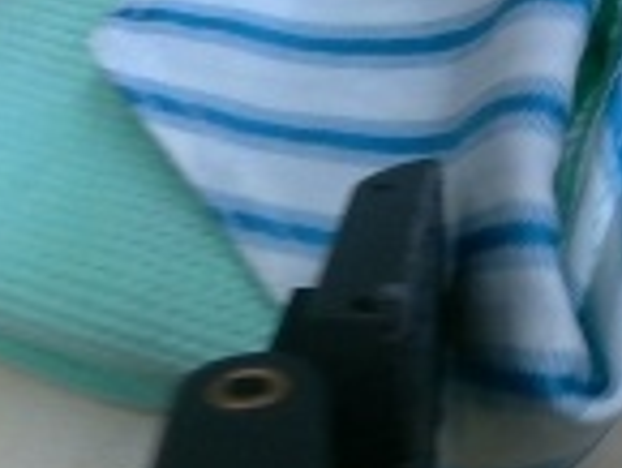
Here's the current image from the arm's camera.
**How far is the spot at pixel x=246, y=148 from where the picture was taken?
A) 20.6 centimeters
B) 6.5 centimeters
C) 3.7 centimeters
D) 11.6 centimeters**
D) 11.6 centimeters

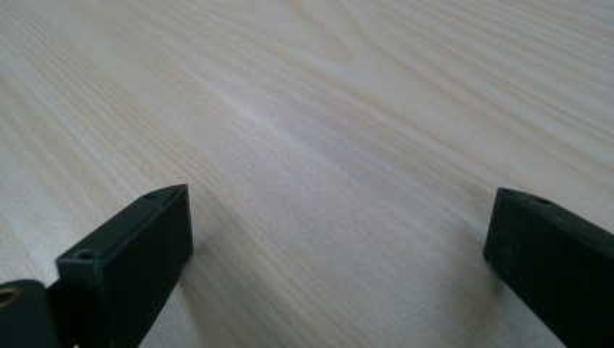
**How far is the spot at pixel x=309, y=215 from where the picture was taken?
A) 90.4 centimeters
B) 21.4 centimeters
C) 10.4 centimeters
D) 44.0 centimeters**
C) 10.4 centimeters

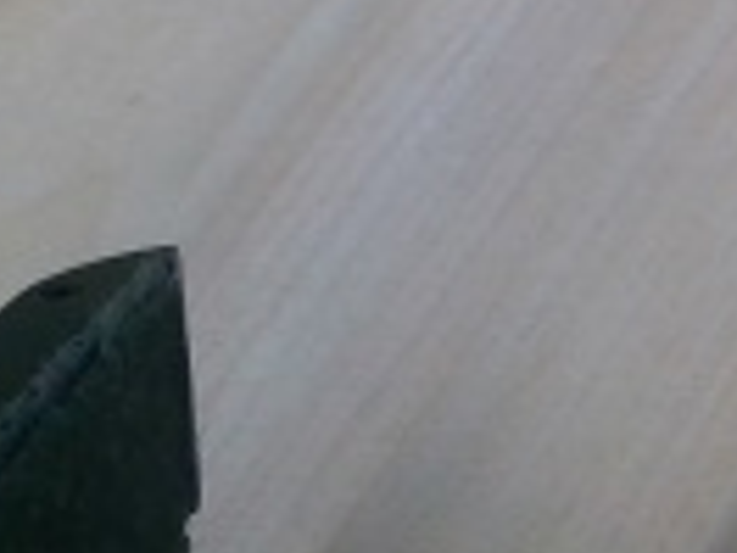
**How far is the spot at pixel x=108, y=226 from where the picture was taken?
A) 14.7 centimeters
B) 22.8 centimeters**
A) 14.7 centimeters

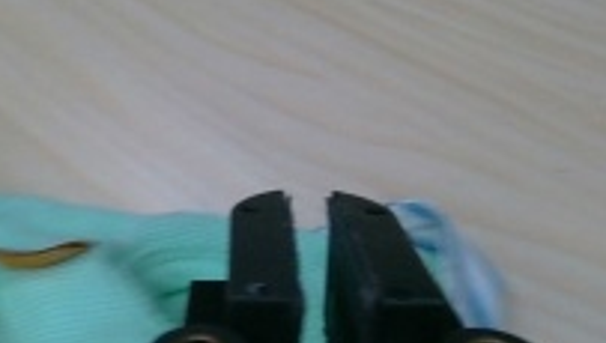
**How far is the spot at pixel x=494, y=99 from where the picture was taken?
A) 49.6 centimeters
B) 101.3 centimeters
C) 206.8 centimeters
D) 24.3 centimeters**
D) 24.3 centimeters

